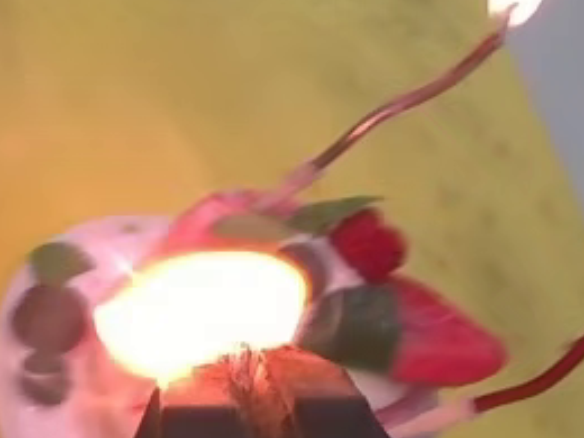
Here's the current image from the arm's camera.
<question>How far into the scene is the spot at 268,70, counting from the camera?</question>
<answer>I'd say 38.2 centimeters.</answer>
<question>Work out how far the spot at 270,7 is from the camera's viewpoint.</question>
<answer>41.2 centimeters, roughly.</answer>
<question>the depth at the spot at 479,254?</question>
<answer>Around 40.0 centimeters.</answer>
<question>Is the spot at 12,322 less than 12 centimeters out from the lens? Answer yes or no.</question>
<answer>No.</answer>
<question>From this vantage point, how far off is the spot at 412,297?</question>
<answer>Approximately 19.5 centimeters.</answer>
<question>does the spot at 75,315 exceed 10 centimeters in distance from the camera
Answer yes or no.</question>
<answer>Yes.</answer>
